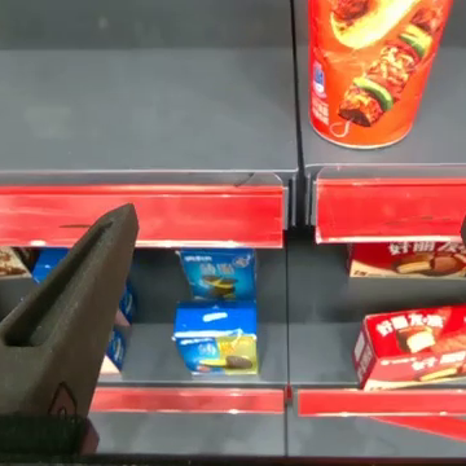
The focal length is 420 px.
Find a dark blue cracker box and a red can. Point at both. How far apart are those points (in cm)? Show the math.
Dark blue cracker box: at (218, 269), depth: about 49.9 cm
Red can: at (373, 36), depth: about 20.4 cm
Offset in the image plane: about 17.9 cm
Depth offset = 49.9 - 20.4 = 29.5 cm
Total distance = sqrt(offset in the image plane^2 + depth offset^2) = sqrt(17.9^2 + 29.5^2) = 34.5 cm
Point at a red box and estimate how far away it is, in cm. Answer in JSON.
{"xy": [417, 259], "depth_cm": 58.5}
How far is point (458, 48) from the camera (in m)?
0.324
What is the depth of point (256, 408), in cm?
56.2
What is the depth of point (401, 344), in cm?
47.2
